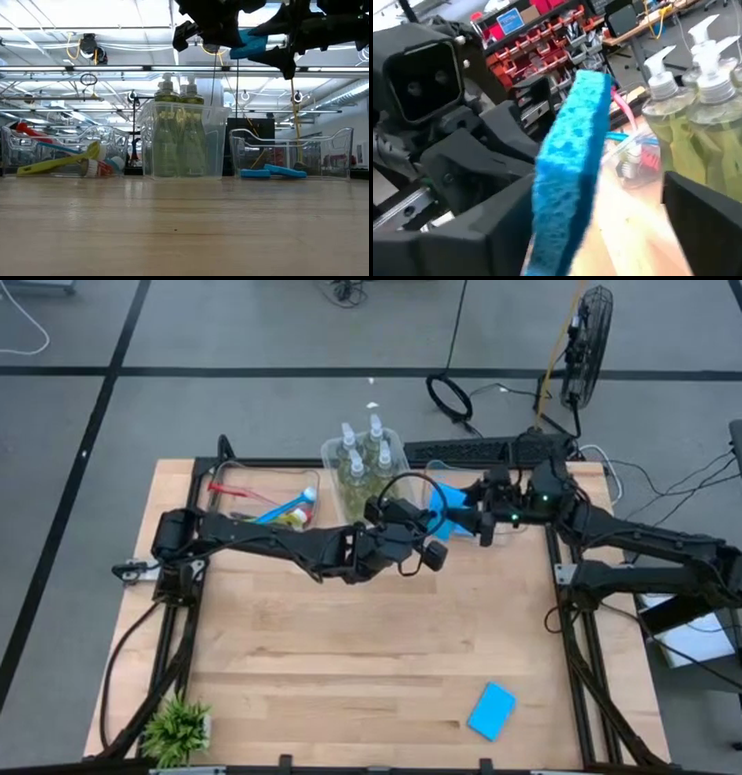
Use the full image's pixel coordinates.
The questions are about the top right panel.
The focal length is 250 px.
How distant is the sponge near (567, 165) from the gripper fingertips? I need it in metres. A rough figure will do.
0.05 metres away.
